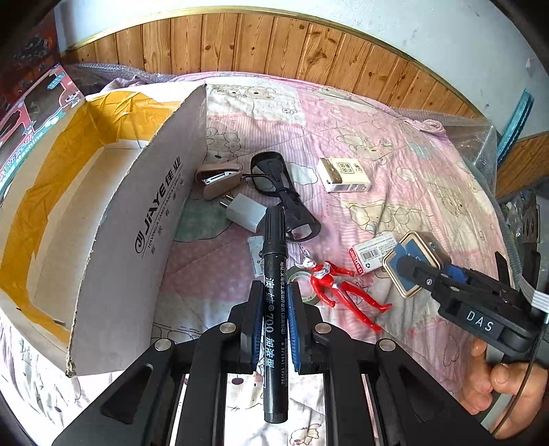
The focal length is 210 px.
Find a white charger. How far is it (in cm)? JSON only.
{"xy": [246, 212], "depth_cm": 23.8}
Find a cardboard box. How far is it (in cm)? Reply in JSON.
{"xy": [94, 202], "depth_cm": 22.4}
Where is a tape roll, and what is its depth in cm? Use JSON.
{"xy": [294, 274], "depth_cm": 22.5}
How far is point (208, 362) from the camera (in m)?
0.059
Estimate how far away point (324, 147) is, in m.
0.358
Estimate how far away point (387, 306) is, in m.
0.205
